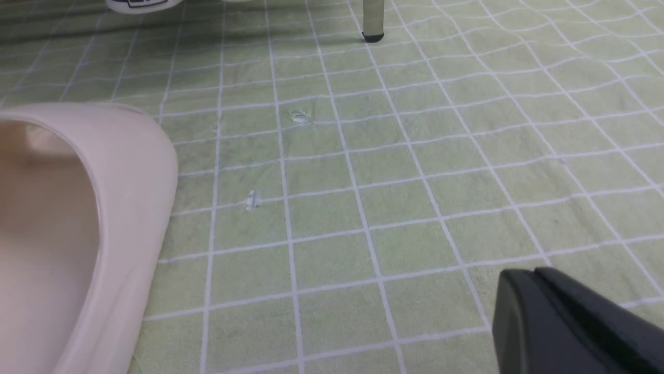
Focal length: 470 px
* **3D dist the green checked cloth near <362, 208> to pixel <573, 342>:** 0.228 m
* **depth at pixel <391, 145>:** 0.356 m
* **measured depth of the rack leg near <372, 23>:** 0.469 m
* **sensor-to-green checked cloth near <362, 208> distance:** 0.310 m
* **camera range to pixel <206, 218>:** 0.313 m
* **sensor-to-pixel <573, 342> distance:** 0.084 m
